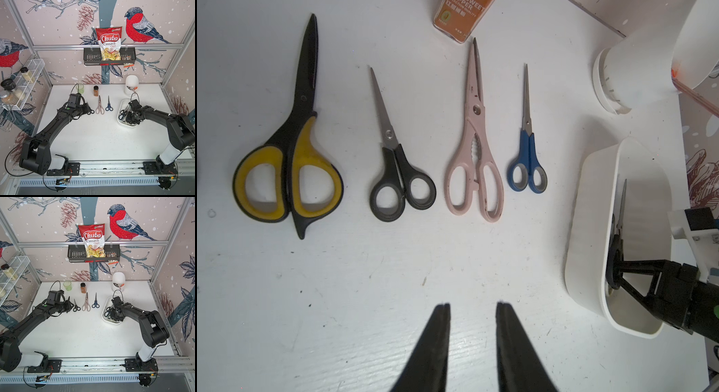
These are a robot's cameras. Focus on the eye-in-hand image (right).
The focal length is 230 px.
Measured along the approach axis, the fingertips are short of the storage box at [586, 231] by 0.188 m.
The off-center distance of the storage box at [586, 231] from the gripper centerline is 0.153 m right.
